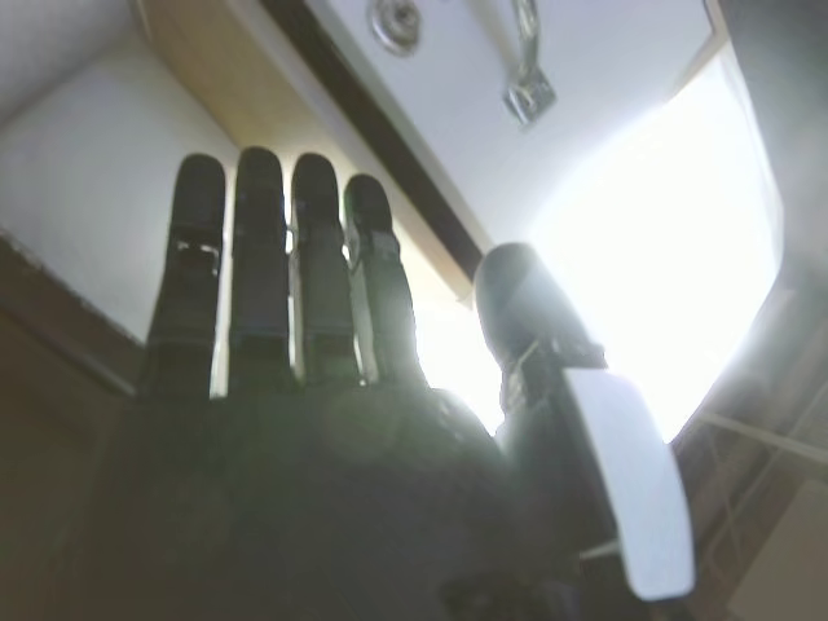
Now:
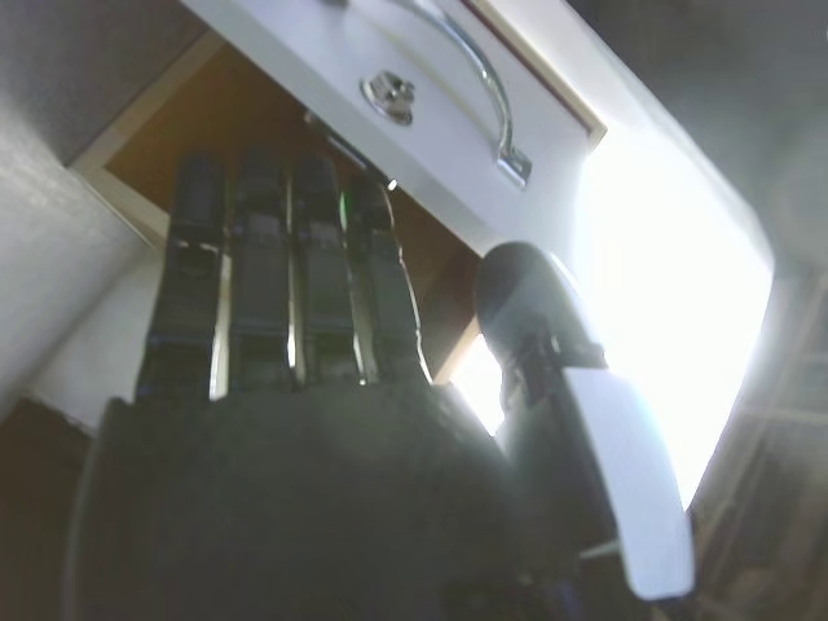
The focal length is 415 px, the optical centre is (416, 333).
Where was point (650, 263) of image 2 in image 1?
[678, 228]
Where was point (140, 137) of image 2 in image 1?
out of view
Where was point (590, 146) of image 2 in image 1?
[710, 54]
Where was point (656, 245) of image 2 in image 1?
[689, 212]
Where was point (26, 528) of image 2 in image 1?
out of view
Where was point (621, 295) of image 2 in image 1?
[643, 254]
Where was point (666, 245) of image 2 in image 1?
[698, 215]
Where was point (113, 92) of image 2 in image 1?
out of view
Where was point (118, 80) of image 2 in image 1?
out of view
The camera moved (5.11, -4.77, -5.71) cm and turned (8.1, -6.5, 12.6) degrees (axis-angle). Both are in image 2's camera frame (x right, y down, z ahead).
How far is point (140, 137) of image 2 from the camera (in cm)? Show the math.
Match in image 1: out of view, so can't triangulate
Estimated depth ≈ 24.6 cm
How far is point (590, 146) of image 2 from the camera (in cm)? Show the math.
Match in image 1: (710, 54)
Lens distortion: too large to triangulate
Estimated depth ≈ 33.9 cm
